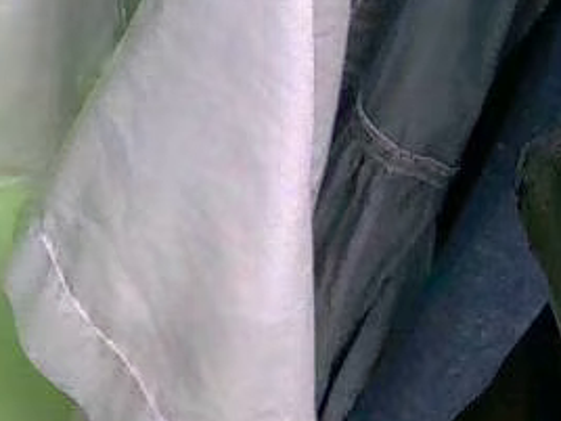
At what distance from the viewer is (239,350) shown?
0.235 meters

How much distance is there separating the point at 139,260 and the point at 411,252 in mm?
201

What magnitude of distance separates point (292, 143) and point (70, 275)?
77 millimetres

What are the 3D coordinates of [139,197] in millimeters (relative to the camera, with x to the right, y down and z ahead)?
(-37, -3, 227)

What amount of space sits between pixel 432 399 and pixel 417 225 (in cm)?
7.5

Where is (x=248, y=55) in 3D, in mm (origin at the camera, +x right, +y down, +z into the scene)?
(-8, -37, 204)

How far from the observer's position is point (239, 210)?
0.219m

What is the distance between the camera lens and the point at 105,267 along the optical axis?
0.238 m

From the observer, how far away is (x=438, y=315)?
0.380 m

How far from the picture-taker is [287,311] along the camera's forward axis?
9.25 inches

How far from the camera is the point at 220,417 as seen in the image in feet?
0.799

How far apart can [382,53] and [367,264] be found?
107 mm

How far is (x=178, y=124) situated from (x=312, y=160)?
36 mm

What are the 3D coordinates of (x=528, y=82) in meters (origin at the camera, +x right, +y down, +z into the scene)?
(0.090, -0.047, 0.327)

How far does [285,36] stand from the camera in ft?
0.662

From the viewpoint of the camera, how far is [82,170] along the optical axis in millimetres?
235

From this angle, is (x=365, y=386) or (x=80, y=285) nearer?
(x=80, y=285)

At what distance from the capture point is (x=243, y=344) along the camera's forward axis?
0.768ft

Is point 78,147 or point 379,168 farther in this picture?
point 379,168

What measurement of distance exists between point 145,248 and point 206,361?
0.111ft
